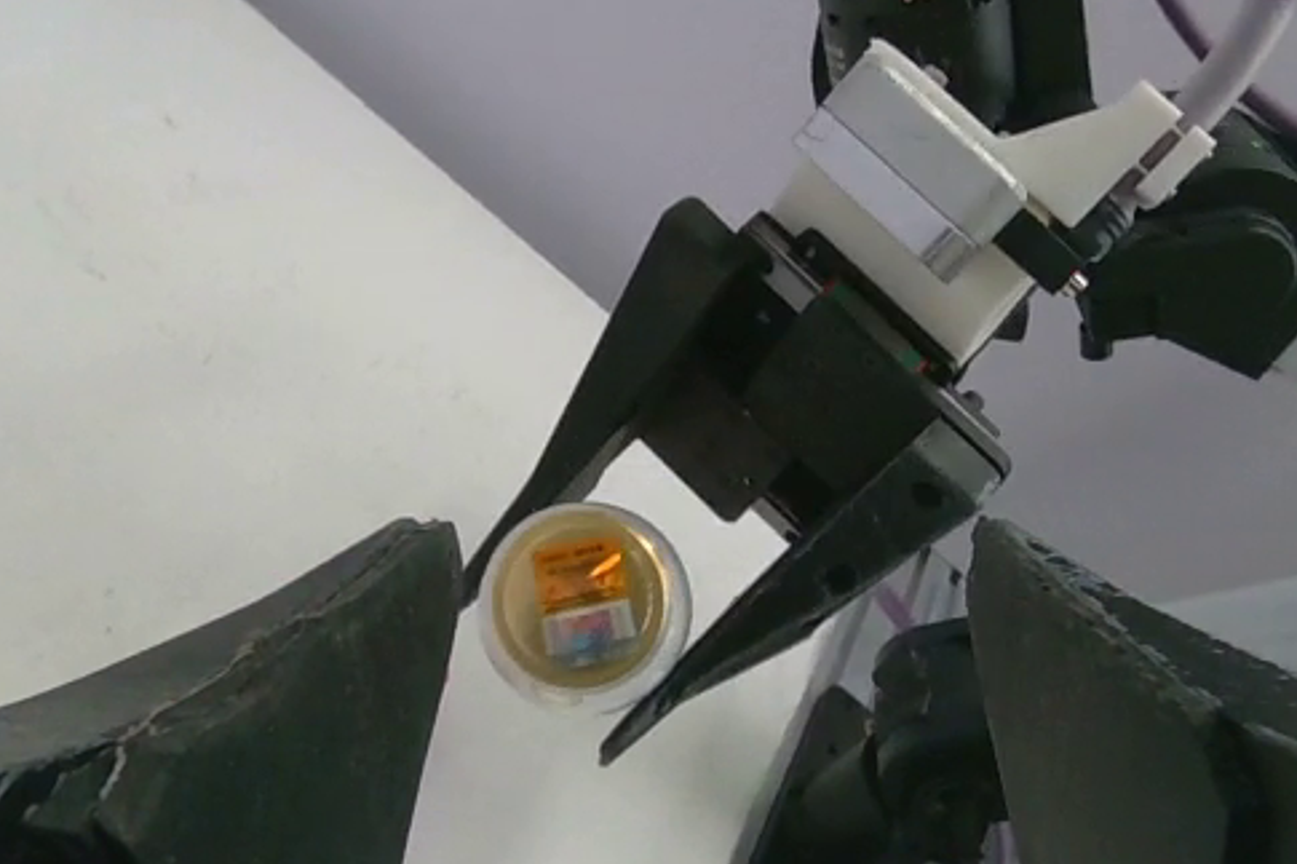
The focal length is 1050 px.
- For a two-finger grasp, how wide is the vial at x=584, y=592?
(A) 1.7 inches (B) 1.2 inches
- A
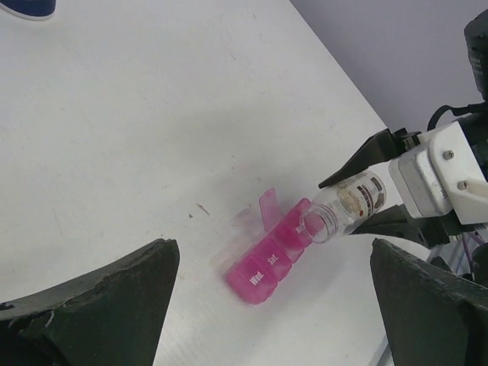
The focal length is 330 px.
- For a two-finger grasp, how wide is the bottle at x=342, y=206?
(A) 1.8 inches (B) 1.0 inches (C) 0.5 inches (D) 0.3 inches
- A
